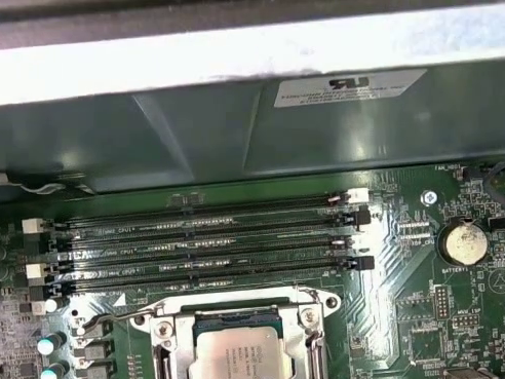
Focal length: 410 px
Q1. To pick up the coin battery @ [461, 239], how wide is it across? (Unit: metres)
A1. 0.024 m.

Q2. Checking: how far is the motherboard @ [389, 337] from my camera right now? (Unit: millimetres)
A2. 202 mm.

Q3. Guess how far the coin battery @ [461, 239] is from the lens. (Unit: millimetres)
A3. 195 mm.

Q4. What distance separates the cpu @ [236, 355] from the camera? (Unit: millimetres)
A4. 194 mm.

